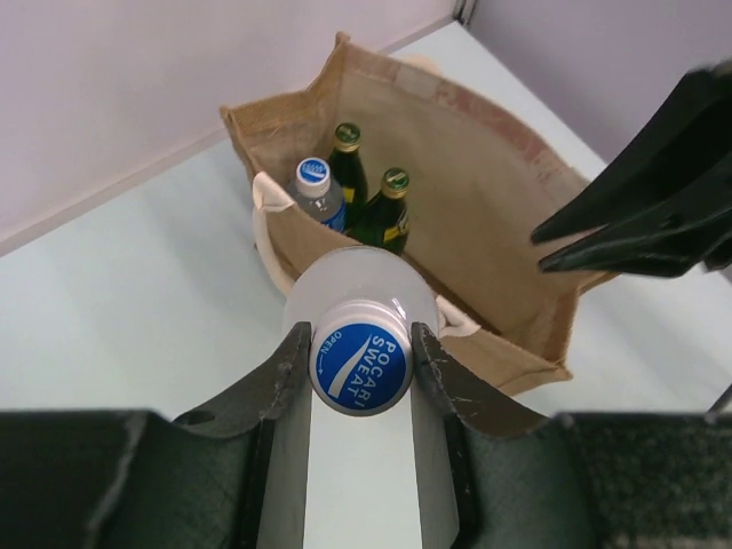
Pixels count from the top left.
<question>From the camera, how far is the beverage bottle at column 349, row 280?
Options: 8.4 cm | 16.2 cm</question>
<answer>16.2 cm</answer>
<question>How far does the canvas bag at column 492, row 183 lie from the point of view of this shot?
Options: 25.7 cm | 45.4 cm</question>
<answer>45.4 cm</answer>
<question>Give me the range from the camera to the glossy blue cap at column 360, row 366.
Options: 5.7 cm | 10.3 cm</question>
<answer>10.3 cm</answer>
<question>Quick one: the surface at column 21, row 48 nearer the lens than the surface at column 452, row 366?
Options: Yes | No</question>
<answer>No</answer>
<question>Which sits in front relative to the camera, the surface at column 496, row 340 or the surface at column 89, row 397?
Options: the surface at column 89, row 397 | the surface at column 496, row 340</question>
<answer>the surface at column 496, row 340</answer>
<question>I'd like the distance from the camera to the surface at column 126, row 144.
Options: 30.0 cm | 57.2 cm</question>
<answer>57.2 cm</answer>
<question>How far is the surface at column 536, row 365 from me, looking through this camera?
Options: 16.8 cm | 31.6 cm | 9.0 cm</question>
<answer>31.6 cm</answer>
<question>Camera distance of the surface at column 366, row 207?
Options: 51.0 cm | 24.1 cm</question>
<answer>51.0 cm</answer>
